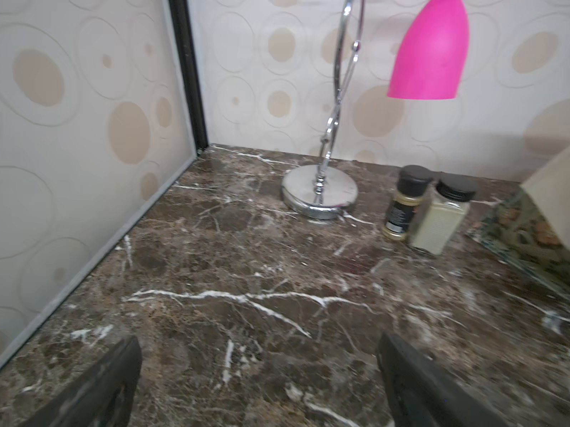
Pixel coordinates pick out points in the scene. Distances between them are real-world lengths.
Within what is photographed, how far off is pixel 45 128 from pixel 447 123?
2.330 feet

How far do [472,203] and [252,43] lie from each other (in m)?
0.531

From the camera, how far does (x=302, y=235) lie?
15.36 inches

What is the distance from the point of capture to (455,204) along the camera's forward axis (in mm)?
326

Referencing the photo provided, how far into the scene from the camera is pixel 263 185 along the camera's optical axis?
485 millimetres

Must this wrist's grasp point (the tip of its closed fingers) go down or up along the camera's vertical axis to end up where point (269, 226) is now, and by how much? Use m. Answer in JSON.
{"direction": "up", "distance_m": 0.029}

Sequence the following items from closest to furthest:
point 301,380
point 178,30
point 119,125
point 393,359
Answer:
point 393,359 < point 301,380 < point 119,125 < point 178,30

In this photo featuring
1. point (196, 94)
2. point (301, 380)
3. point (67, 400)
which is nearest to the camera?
point (67, 400)

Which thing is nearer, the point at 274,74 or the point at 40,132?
the point at 40,132

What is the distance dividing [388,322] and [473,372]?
0.082 metres

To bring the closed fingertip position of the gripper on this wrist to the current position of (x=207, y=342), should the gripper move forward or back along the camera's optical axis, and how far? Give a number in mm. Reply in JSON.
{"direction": "forward", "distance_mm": 164}

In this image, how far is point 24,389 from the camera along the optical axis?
209mm

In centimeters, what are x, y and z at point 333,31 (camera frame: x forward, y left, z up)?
(48.4, -9.3, 33.5)

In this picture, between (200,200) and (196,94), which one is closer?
(200,200)

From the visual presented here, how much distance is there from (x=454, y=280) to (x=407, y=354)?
0.324 m

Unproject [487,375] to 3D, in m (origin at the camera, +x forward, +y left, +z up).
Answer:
(0.263, -0.200, -0.152)

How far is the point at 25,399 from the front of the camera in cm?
20.4

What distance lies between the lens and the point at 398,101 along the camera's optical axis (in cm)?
54.1

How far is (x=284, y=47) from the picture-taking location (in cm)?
50.8

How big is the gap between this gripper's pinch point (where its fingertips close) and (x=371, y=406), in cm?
20.2

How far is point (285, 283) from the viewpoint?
322 millimetres

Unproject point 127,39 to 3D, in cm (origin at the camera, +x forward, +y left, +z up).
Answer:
(38.1, 27.1, 28.0)

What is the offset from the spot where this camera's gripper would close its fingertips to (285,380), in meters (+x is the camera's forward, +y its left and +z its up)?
(0.146, -0.009, -0.106)

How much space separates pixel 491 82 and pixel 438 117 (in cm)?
9.3

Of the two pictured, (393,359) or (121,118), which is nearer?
(393,359)

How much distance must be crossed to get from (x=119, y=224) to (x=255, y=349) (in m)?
0.334

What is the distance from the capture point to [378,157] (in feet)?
2.016
